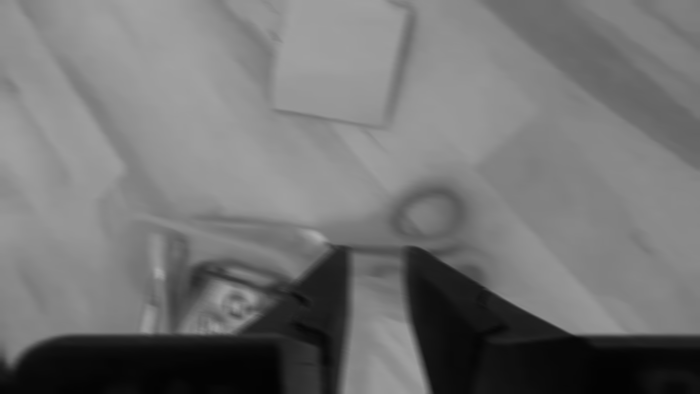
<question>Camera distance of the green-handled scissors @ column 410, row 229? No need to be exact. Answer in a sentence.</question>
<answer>The depth is 21 cm.</answer>
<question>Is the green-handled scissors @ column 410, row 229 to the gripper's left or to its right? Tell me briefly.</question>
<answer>From what I can see, right.</answer>
